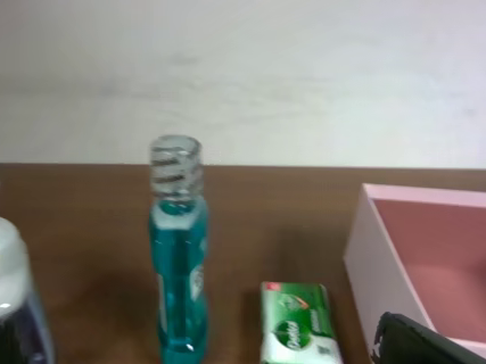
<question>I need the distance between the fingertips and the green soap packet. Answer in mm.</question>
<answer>About 201 mm</answer>
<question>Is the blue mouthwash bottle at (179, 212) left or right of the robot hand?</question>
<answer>Left</answer>
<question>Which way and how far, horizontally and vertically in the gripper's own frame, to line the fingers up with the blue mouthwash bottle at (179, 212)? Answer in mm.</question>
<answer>Left: 15 mm / down: 29 mm</answer>
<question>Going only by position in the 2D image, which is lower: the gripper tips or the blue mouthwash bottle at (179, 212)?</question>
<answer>The gripper tips</answer>
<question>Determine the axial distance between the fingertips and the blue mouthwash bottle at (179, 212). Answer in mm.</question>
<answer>About 126 mm</answer>
